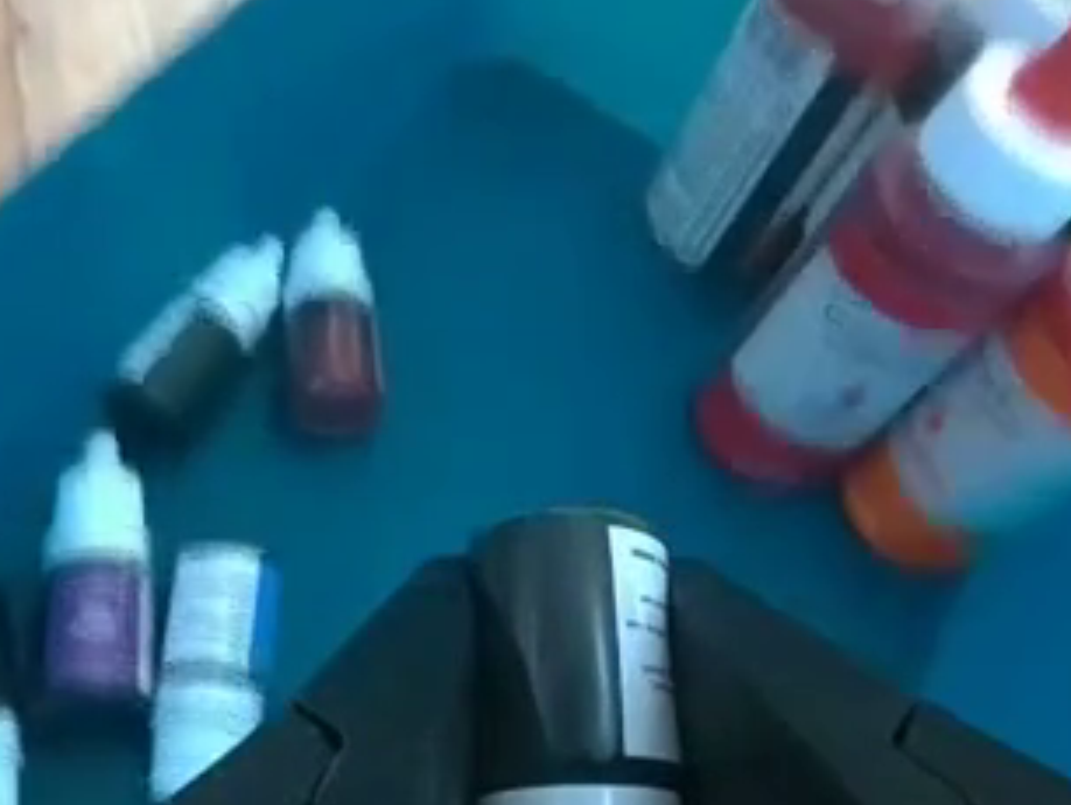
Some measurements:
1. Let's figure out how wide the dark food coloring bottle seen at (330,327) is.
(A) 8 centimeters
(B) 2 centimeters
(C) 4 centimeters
(B)
